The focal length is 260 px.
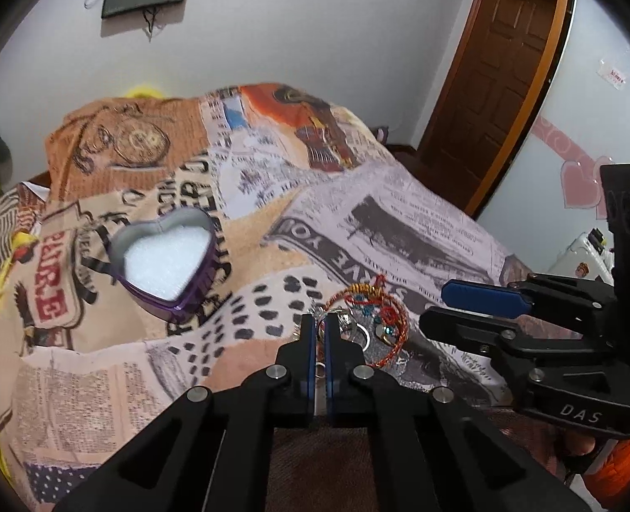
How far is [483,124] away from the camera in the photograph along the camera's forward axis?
134.9 centimetres

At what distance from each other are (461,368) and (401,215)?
20.4 cm

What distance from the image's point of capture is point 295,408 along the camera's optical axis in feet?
0.221

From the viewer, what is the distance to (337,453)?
92 millimetres

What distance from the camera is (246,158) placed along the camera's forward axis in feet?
1.172

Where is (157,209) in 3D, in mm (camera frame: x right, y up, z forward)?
(-175, 51, 242)

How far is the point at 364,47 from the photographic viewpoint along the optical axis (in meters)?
1.174

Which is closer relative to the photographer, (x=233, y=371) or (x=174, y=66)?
(x=233, y=371)

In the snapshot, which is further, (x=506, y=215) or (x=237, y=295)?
(x=506, y=215)

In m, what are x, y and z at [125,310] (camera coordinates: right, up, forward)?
(-0.164, -0.046, 0.172)

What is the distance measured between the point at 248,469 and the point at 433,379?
0.124 m

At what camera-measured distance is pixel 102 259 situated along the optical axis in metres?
0.187

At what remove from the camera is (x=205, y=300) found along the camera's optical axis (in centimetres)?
19.6

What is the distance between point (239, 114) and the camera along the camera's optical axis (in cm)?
56.8

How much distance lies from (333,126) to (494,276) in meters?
0.481

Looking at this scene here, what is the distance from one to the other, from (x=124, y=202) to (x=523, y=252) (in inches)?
54.94

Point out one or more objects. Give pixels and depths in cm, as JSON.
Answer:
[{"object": "brown wooden door", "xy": [499, 73], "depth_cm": 106.0}]

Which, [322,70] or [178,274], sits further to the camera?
[322,70]
